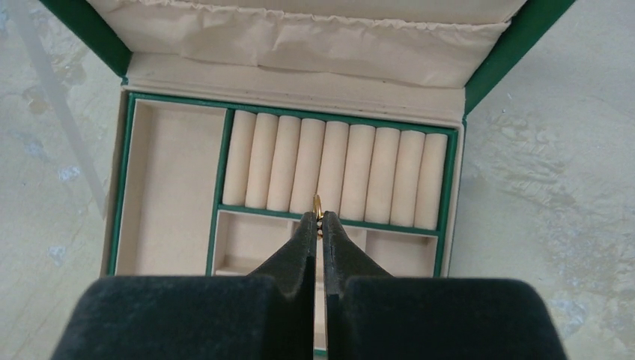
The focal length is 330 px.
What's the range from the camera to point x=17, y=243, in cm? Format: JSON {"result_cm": 27.4}
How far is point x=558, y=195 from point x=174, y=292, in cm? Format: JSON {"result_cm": 30.8}
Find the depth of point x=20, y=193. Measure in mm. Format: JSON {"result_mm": 273}
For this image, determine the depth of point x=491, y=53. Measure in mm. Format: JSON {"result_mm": 172}
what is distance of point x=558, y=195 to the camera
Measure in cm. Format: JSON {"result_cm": 26.1}
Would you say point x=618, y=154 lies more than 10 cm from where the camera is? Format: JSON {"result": true}
